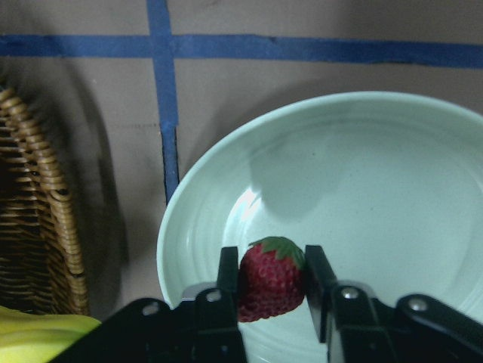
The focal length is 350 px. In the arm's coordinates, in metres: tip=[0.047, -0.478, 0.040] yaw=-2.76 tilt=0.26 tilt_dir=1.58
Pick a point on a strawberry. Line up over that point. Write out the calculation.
Strawberry: at (270, 274)
Going straight down, the gripper lands at: (272, 266)
Offset right in the picture ≈ 0.000 m
Offset up in the picture ≈ 0.011 m (measured in the arm's xy plane; from this camera angle, the point appears below the landing spot)
Picture right, in the arm's axes = (cos(yaw), sin(yaw)) = (cos(-2.76), sin(-2.76)) = (-0.928, -0.372)
Picture up, in the arm's axes = (-sin(yaw), cos(yaw)) = (0.372, -0.928)
Move = offset right * picture right + offset up * picture up = 0.000 * (-0.928, -0.372) + 0.011 * (0.372, -0.928) = (0.004, -0.010) m
Target = tip + move = (0.047, -0.478) + (0.004, -0.010) = (0.051, -0.488) m
Length of the move = sqrt(0.004^2 + (-0.010)^2) = 0.011 m
Already lined up (within 0.02 m)? 0.011 < 0.02, so yes
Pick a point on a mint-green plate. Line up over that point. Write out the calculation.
Mint-green plate: at (367, 175)
Going straight down, the gripper lands at: (272, 266)
Offset right in the picture ≈ 0.046 m
Offset up in the picture ≈ 0.030 m
Picture right, in the arm's axes = (cos(yaw), sin(yaw)) = (cos(-2.76), sin(-2.76)) = (-0.928, -0.372)
Picture up, in the arm's axes = (-sin(yaw), cos(yaw)) = (0.372, -0.928)
Move = offset right * picture right + offset up * picture up = 0.046 * (-0.928, -0.372) + 0.030 * (0.372, -0.928) = (-0.032, -0.045) m
Target = tip + move = (0.047, -0.478) + (-0.032, -0.045) = (0.015, -0.523) m
Length of the move = sqrt((-0.032)^2 + (-0.045)^2) = 0.055 m
Already lined up (within 0.02 m)? 0.055 >= 0.02, so no
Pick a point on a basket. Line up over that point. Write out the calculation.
Basket: at (42, 279)
Going straight down, the gripper lands at: (272, 266)
Offset right in the picture ≈ -0.147 m
Offset up in the picture ≈ -0.046 m
Picture right, in the arm's axes = (cos(yaw), sin(yaw)) = (cos(-2.76), sin(-2.76)) = (-0.928, -0.372)
Picture up, in the arm's axes = (-sin(yaw), cos(yaw)) = (0.372, -0.928)
Move = offset right * picture right + offset up * picture up = -0.147 * (-0.928, -0.372) + (-0.046) * (0.372, -0.928) = (0.119, 0.097) m
Target = tip + move = (0.047, -0.478) + (0.119, 0.097) = (0.166, -0.381) m
Length of the move = sqrt(0.119^2 + 0.097^2) = 0.154 m
Already lined up (within 0.02 m)? 0.154 >= 0.02, so no
